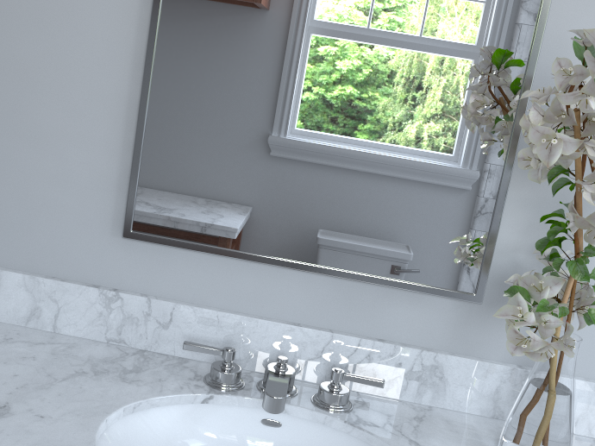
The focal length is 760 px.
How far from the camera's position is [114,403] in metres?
1.27

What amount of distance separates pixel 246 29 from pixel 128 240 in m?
0.47

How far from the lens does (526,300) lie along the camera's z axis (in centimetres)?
126

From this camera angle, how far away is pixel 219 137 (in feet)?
4.65

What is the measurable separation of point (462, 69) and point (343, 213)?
1.09 ft

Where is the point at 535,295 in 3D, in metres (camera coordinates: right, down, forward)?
(0.38, 0.11, 1.23)

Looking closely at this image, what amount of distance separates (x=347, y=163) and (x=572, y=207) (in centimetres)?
40

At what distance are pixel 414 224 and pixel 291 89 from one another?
338mm

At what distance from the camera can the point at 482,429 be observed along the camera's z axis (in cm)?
144

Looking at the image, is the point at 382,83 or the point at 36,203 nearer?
the point at 382,83

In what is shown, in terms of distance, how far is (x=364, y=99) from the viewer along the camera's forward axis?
139 centimetres

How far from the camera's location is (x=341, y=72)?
138 cm

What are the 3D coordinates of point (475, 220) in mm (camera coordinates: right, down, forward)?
(326, -5, 1421)

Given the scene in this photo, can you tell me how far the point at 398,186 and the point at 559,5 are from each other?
0.42 m

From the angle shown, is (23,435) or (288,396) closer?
(23,435)

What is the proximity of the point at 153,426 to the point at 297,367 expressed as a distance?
32cm

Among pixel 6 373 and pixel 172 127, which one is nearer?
pixel 6 373

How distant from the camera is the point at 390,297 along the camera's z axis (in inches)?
58.5

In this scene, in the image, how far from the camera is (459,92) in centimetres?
138

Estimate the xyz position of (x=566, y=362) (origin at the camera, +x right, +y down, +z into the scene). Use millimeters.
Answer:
(444, 231, 1291)

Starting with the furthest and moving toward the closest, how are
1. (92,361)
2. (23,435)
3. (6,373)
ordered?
(92,361) > (6,373) > (23,435)

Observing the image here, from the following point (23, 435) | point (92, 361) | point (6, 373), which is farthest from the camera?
point (92, 361)

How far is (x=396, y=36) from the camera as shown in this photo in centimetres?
137
